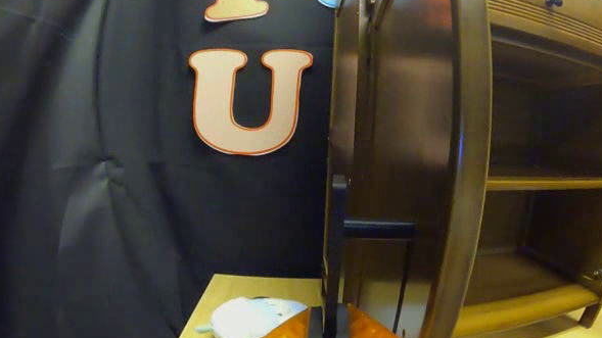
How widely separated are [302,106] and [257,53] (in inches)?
8.10

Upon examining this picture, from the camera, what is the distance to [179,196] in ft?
2.95

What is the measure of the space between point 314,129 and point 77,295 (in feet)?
2.66

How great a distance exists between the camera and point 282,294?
771mm

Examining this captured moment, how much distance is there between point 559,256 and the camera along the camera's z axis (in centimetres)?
57.0

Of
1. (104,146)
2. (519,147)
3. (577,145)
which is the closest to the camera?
(577,145)

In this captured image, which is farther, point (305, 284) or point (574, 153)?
point (305, 284)

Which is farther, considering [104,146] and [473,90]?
[104,146]

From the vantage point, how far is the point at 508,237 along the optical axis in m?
0.74

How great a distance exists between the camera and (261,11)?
80.2cm

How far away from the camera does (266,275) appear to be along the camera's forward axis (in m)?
0.93

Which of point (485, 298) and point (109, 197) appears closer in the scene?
point (485, 298)

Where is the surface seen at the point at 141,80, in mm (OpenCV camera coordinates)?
(-460, -284, 826)

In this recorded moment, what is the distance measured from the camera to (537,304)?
1.535ft

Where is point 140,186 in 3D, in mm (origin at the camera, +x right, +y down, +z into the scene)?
(-459, 58, 855)

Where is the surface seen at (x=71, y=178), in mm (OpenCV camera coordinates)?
(-572, 29, 667)

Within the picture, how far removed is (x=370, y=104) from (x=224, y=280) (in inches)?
28.04

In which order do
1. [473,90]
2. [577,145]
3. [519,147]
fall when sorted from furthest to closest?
[519,147], [577,145], [473,90]

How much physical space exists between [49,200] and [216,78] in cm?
56.0

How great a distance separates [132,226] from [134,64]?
20.57 inches

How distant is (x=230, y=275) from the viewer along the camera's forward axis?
2.892 feet

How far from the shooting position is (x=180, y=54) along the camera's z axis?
83.0 cm

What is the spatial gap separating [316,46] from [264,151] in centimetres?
34.9
